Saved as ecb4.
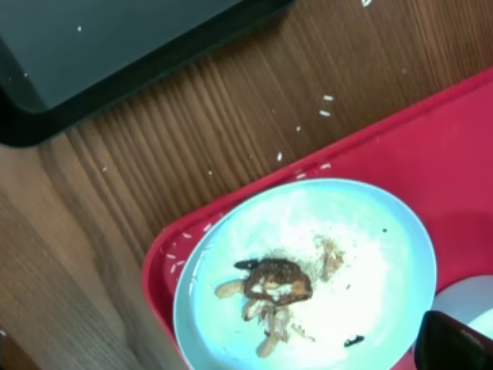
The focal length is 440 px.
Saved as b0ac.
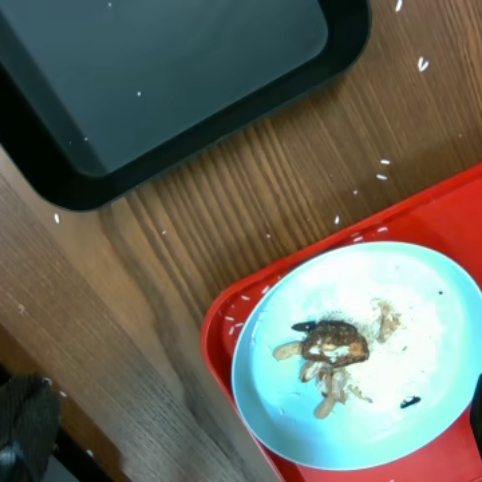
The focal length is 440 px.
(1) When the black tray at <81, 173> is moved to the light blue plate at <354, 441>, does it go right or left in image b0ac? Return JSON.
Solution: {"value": "right"}
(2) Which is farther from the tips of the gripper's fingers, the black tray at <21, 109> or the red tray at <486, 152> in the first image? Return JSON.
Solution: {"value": "red tray"}
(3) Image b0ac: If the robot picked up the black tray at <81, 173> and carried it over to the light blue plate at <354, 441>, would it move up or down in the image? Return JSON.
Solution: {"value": "down"}
